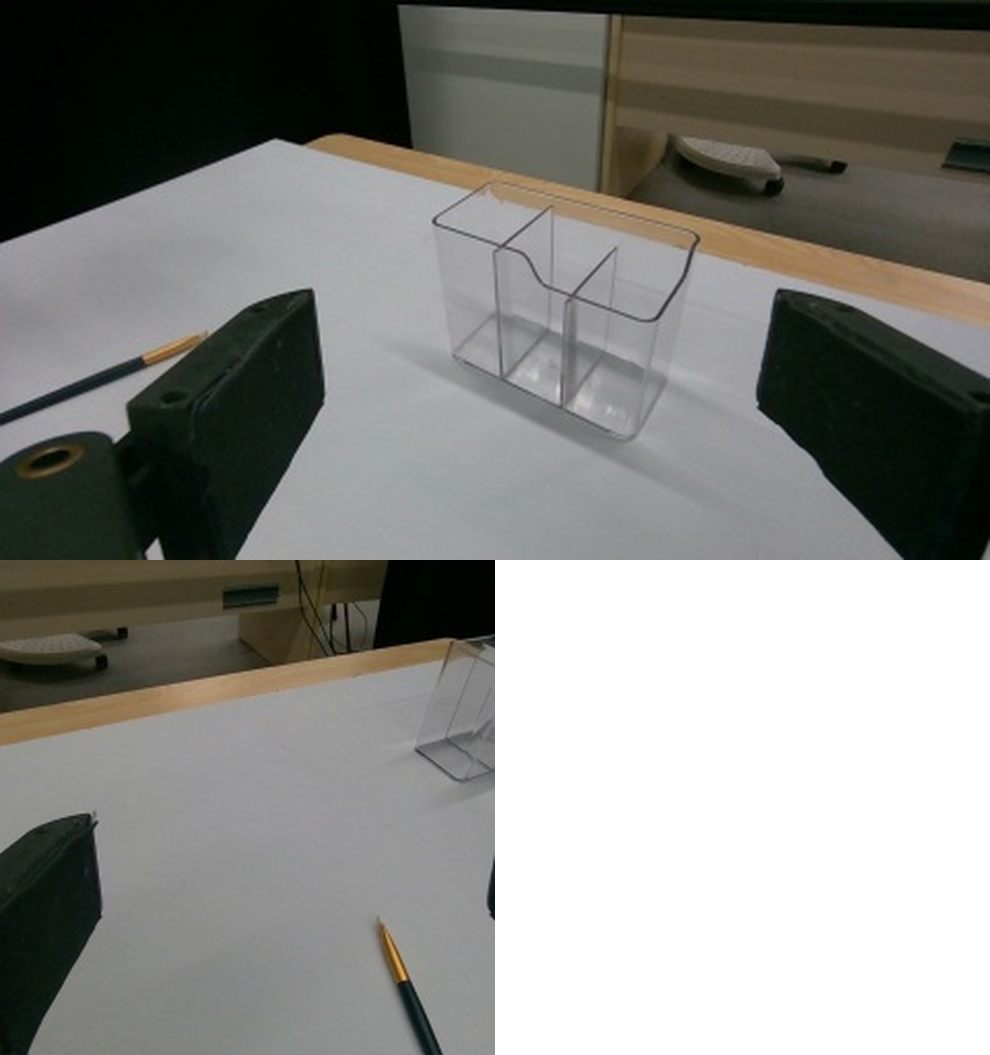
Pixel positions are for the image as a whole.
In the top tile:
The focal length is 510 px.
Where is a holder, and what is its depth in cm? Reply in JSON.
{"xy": [561, 306], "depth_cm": 24.4}
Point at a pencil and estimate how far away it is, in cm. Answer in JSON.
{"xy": [106, 377], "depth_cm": 32.4}
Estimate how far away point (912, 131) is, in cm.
113.1
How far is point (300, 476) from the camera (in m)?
0.262
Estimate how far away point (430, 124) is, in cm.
183.8
